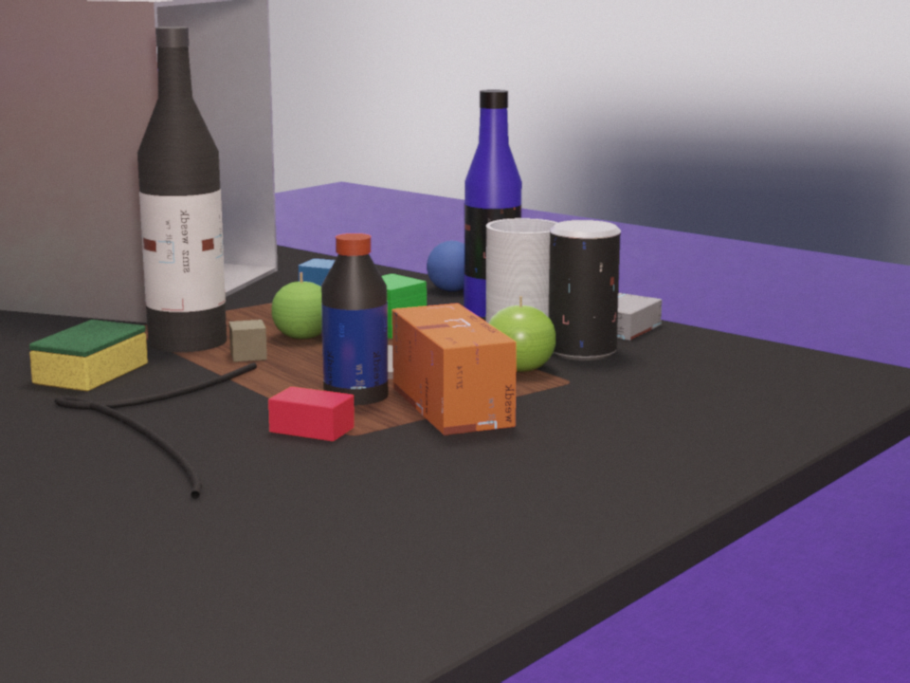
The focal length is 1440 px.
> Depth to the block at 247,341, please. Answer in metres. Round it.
1.3 m
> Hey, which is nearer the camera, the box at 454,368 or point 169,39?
the box at 454,368
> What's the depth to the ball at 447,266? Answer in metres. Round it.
1.6 m
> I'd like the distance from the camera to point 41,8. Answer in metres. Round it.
1.4 m
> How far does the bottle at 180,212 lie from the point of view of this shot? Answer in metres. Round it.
1.3 m
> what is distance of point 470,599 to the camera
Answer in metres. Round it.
0.9 m
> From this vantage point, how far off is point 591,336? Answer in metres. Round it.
1.3 m
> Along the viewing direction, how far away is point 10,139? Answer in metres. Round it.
1.5 m
